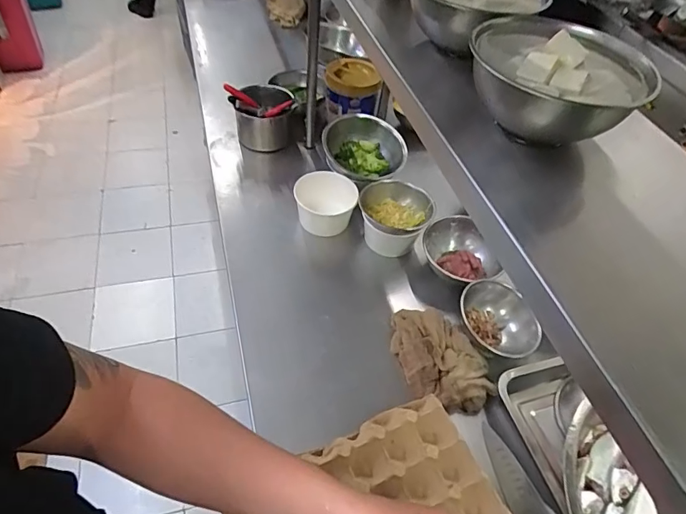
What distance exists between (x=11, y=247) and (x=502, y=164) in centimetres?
215.3

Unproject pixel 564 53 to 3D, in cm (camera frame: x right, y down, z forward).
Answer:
(20.5, -18.8, 42.4)

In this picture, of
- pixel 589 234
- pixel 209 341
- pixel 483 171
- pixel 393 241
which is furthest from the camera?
pixel 209 341

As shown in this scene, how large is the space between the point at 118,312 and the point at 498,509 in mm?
1736

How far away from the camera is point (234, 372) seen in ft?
6.021

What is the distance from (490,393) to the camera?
761mm

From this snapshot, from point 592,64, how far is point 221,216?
0.830 meters

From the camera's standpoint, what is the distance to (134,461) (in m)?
0.409

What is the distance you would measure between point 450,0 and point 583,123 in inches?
8.93

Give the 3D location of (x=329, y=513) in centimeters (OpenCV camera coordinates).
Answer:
(-1.2, 22.2, 39.7)

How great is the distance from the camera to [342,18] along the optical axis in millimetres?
1653

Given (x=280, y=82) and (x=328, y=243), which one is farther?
(x=280, y=82)

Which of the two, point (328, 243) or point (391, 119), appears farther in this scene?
point (391, 119)

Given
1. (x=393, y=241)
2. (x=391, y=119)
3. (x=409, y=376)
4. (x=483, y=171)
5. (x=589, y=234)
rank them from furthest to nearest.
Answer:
(x=391, y=119) > (x=393, y=241) > (x=409, y=376) > (x=589, y=234) > (x=483, y=171)

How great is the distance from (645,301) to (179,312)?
1661 mm

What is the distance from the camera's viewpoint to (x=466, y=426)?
30.22 inches

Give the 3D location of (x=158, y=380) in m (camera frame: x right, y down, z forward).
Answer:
(-0.183, 0.122, 0.453)

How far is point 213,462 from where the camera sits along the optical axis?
411mm

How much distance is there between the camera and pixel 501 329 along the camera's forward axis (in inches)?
34.07

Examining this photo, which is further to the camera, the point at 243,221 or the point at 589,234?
the point at 243,221

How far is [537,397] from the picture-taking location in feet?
2.580

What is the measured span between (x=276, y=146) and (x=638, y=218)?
2.838 feet

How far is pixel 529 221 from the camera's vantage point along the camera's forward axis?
54.2 cm
